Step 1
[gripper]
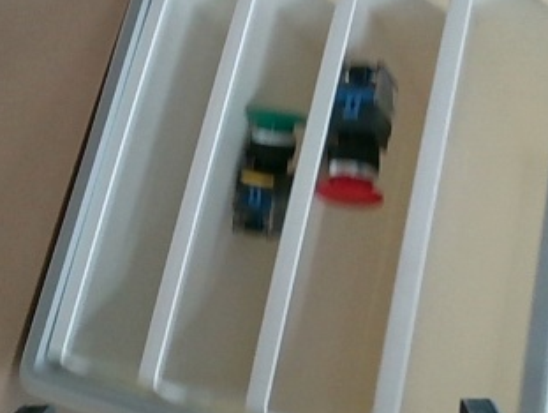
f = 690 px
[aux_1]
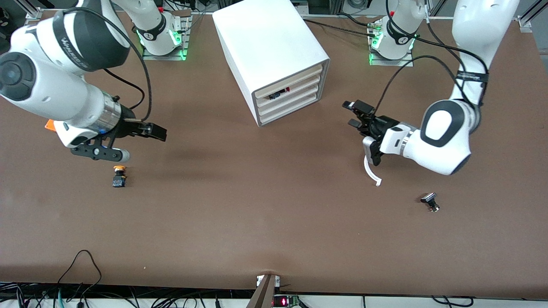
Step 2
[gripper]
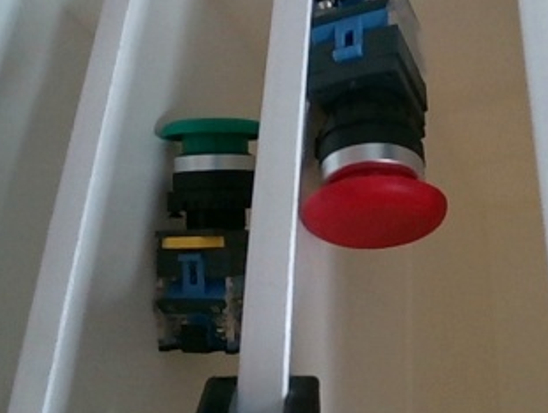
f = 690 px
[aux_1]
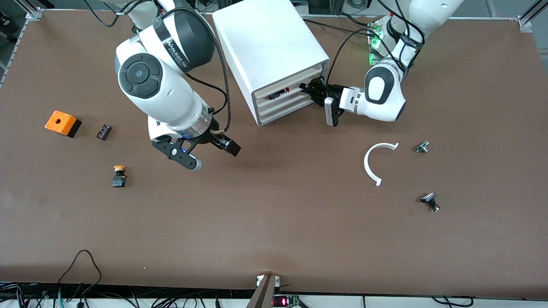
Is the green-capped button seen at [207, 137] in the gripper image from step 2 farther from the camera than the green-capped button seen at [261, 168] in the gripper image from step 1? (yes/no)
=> no
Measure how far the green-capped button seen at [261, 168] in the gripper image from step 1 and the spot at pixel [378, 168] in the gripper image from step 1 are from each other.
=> around 3.2 inches
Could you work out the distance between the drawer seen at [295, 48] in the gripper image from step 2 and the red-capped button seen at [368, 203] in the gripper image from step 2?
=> around 1.9 inches
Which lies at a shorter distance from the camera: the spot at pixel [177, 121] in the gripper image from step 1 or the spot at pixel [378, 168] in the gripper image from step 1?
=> the spot at pixel [378, 168] in the gripper image from step 1
